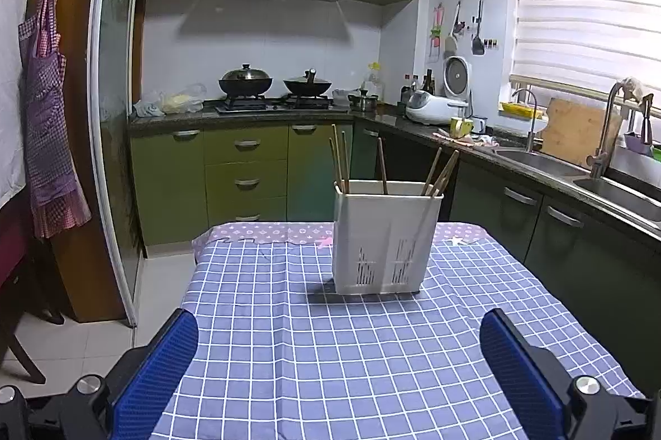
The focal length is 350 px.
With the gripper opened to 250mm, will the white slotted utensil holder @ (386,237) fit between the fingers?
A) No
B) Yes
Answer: B
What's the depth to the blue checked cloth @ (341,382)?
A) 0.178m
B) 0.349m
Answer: B
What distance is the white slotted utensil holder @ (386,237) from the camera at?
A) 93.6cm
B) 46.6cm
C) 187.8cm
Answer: B
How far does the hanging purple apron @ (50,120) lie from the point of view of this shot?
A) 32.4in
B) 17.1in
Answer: A
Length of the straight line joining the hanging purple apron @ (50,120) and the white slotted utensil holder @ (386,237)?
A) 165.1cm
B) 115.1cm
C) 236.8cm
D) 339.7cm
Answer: B
